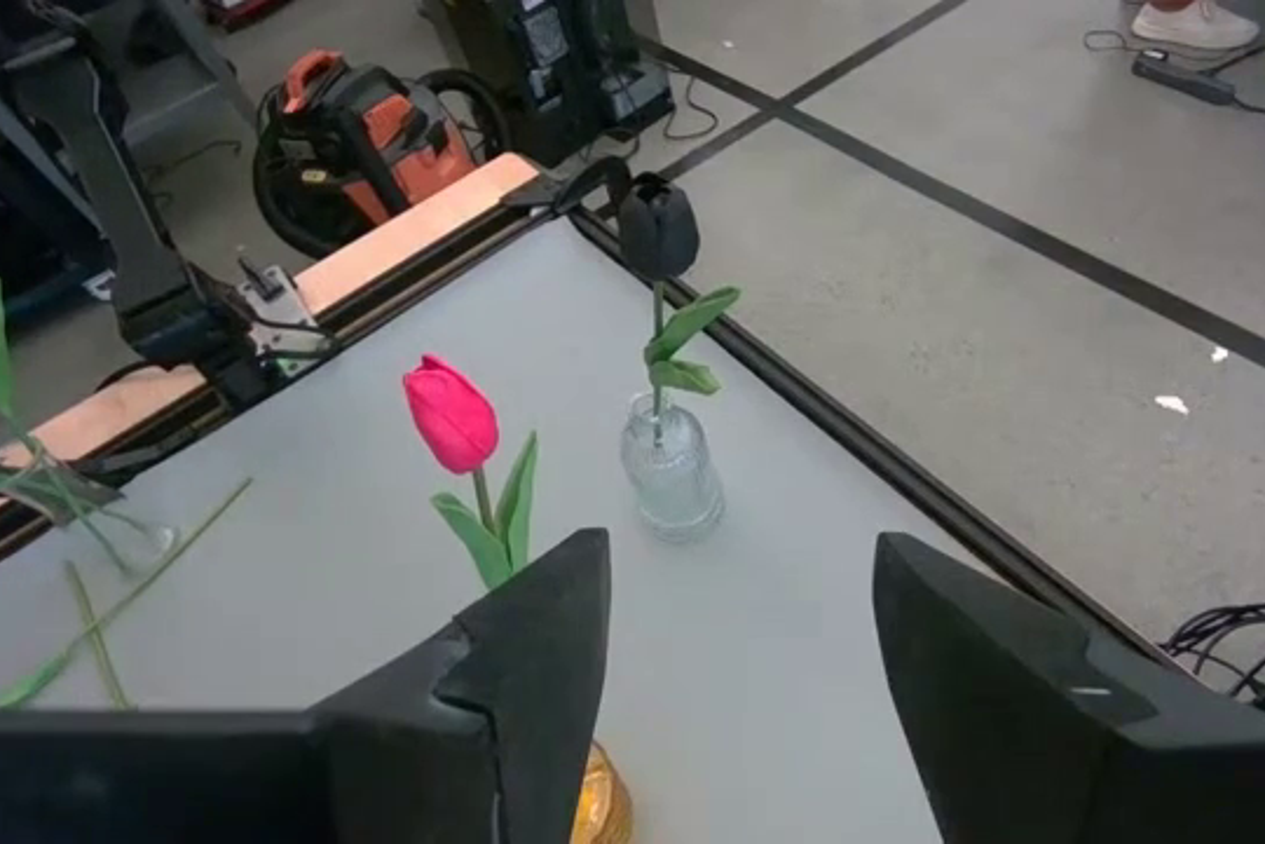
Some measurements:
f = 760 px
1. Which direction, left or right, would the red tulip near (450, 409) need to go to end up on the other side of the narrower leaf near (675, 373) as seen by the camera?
right
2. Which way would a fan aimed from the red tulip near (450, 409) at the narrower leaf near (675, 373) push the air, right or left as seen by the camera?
right
